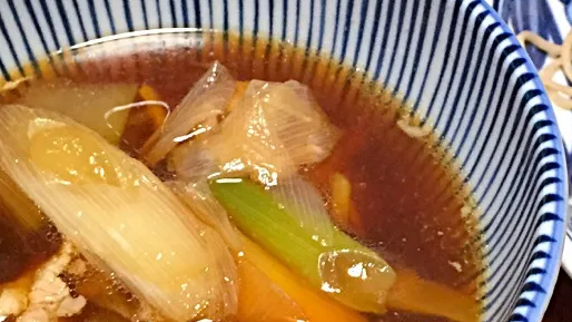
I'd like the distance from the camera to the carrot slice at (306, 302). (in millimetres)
~287 millimetres
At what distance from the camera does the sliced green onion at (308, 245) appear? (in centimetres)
~29.4 centimetres
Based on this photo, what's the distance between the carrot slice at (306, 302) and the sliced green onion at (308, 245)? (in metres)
~0.012 metres
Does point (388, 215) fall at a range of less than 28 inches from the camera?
yes
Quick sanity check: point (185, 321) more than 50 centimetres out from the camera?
no
